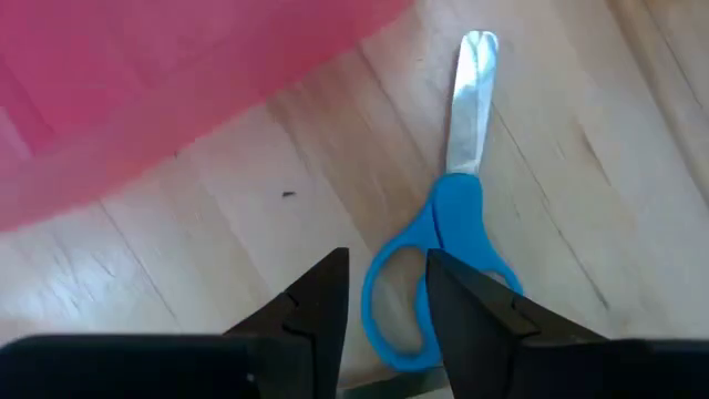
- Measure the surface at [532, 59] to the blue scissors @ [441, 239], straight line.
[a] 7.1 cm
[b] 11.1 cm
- [a]
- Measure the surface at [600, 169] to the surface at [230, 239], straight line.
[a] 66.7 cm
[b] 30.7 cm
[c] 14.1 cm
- [c]
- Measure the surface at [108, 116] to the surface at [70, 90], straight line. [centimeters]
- 1.9 cm
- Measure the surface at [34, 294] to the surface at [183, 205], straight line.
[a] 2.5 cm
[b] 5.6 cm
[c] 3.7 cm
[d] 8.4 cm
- [d]
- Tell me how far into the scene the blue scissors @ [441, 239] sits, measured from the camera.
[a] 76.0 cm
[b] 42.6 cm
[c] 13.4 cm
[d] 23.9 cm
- [c]
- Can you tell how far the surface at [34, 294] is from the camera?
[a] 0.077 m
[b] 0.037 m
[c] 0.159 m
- [c]
